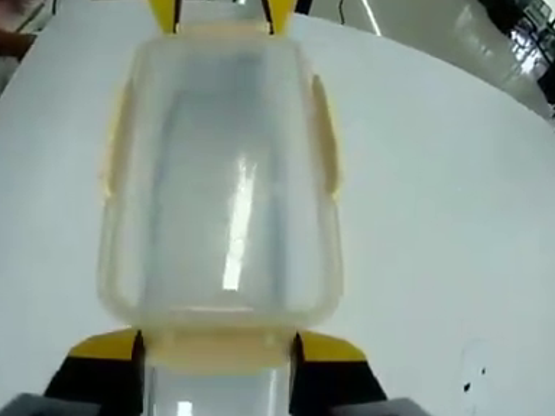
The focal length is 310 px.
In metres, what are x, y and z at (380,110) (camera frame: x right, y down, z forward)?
(0.133, -0.117, 0.352)

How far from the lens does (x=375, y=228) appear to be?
291 millimetres

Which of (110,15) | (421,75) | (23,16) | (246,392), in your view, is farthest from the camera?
(23,16)

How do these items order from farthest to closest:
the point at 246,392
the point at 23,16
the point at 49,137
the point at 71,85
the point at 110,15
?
the point at 23,16 → the point at 110,15 → the point at 71,85 → the point at 49,137 → the point at 246,392

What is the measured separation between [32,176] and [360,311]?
1.099ft

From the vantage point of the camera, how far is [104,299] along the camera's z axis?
0.203 metres

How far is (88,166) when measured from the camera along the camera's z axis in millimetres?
241

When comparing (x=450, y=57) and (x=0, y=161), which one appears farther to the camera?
(x=450, y=57)

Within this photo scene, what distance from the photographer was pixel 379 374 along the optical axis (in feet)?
0.795

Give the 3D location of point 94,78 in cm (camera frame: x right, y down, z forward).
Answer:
(-20.2, -14.7, 27.5)

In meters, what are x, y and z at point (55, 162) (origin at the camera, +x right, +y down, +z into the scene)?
(-0.211, -0.042, 0.233)

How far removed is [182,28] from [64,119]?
0.603ft

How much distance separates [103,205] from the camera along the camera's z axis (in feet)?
0.764

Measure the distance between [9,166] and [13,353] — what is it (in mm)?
188

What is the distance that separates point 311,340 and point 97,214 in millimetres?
213

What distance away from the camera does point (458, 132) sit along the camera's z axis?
0.384 metres

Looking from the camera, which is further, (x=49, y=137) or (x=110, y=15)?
(x=110, y=15)

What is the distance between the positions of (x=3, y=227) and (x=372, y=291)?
1.154 ft

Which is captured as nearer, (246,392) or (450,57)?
(246,392)

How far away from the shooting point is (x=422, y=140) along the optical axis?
35.3cm

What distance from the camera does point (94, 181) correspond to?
9.38 inches

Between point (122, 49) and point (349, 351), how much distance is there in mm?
379

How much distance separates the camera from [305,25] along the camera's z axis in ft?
1.263
